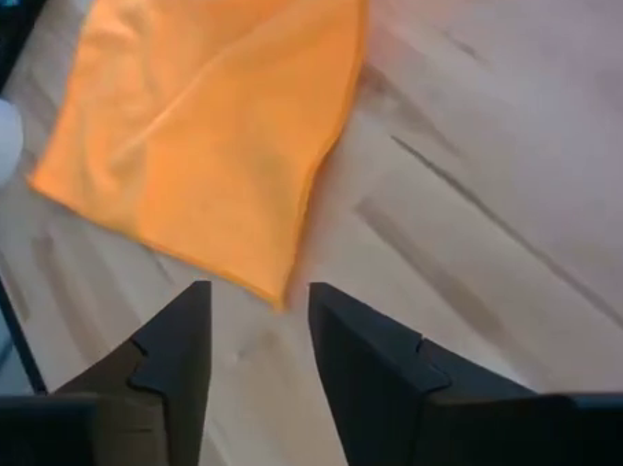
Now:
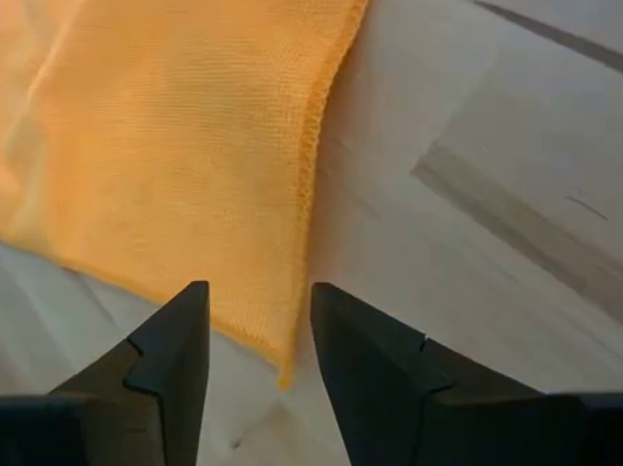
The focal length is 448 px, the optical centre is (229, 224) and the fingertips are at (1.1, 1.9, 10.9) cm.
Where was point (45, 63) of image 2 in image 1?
[155, 118]
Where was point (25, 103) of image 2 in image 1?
[134, 139]
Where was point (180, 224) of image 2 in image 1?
[225, 224]
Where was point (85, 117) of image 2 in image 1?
[176, 154]
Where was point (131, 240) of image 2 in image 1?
[195, 231]
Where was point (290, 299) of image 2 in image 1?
[285, 270]
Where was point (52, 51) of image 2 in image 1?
[161, 112]
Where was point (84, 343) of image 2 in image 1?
[149, 301]
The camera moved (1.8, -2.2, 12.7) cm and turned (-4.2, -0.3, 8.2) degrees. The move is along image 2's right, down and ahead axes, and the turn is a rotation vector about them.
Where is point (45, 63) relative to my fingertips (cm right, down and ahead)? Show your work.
Same point in image 1: (155, 118)
Lens distortion: small
Corrected for the turn = (155, 118) rotated by (4.2, 0.3, -8.2) degrees = (139, 95)
Parallax in x = 139 - 45 = 94 px
Pixels from centre = 139 - 229 = -90 px
Depth = (focal length × move right - pixels from centre × move ahead) / parallax = (448 × 1.8 - (-90) × 12.7) / 94 = (806.4 - (-1143)) / 94 = 1949.4 / 94 = 20.7 cm
Right of the camera = (x - centre x) × depth / focal length = (45 - 229) × 20.7 / 448 = -8.5 cm
Down from the camera = (y - centre y) × depth / focal length = (63 - 224) × 20.7 / 448 = -7.4 cm
Offset = (right, down, depth) - fingertips = (-8.5, -7.4, 20.7) - (1.1, 1.9, 10.9) = (-9.6, -9.3, 9.8) cm
Would closing now pinch that exact spot? no
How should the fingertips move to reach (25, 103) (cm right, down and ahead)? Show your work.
Same point in image 1: (134, 139)
Lens distortion: small
Corrected for the turn = (134, 139) rotated by (4.2, 0.3, -8.2) degrees = (121, 119)
Parallax in x = 121 - 25 = 96 px
Pixels from centre = 121 - 229 = -108 px
Depth = (focal length × move right - pixels from centre × move ahead) / parallax = (448 × 1.8 - (-108) × 12.7) / 96 = (806.4 - (-1371.6)) / 96 = 2178 / 96 = 22.7 cm
Right of the camera ≈ -10.5 cm
Down from the camera ≈ -6.2 cm
Offset = (right, down, depth) - fingertips = (-10.5, -6.2, 22.7) - (1.1, 1.9, 10.9) = (-11.6, -8.1, 11.8) cm
Would closing now pinch that exact spot? no
